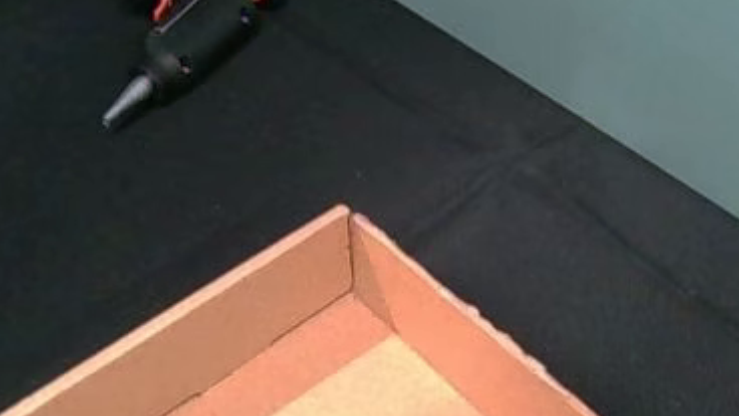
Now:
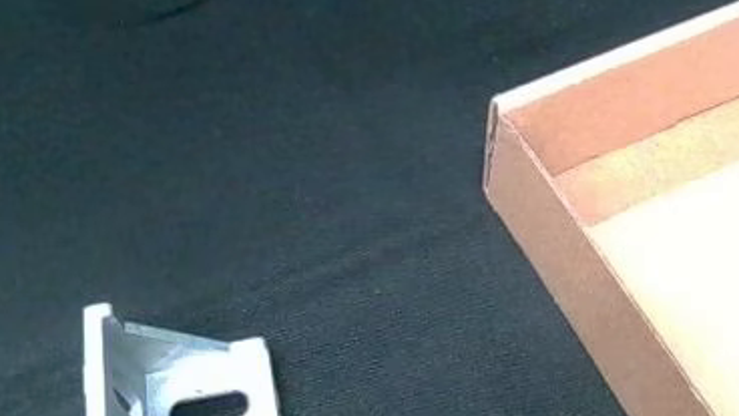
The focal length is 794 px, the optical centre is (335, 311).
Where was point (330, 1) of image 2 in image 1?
out of view
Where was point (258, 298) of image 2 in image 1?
out of view
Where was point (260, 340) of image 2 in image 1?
out of view
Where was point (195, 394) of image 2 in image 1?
out of view
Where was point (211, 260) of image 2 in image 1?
out of view
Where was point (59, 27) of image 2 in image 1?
out of view
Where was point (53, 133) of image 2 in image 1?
out of view
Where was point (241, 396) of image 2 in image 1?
out of view
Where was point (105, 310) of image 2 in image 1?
out of view
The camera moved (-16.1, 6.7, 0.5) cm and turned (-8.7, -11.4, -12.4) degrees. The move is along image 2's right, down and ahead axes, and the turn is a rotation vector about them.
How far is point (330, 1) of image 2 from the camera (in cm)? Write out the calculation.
Match in image 1: out of view, so can't triangulate
Depth ≈ 29.4 cm
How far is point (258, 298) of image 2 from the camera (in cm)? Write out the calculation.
Match in image 1: out of view, so can't triangulate
Depth ≈ 23.5 cm
